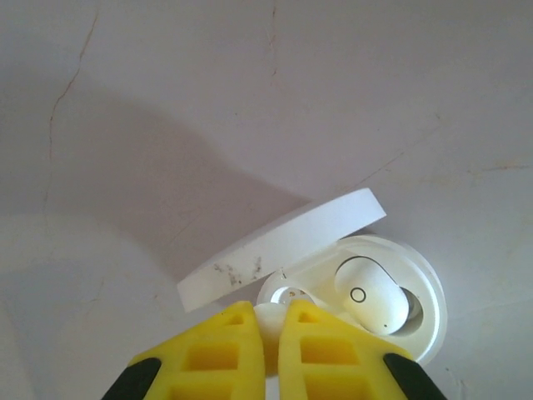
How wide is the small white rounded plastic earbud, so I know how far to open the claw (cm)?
Something like 1.5 cm.

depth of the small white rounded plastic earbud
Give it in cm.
Its depth is about 8.6 cm.

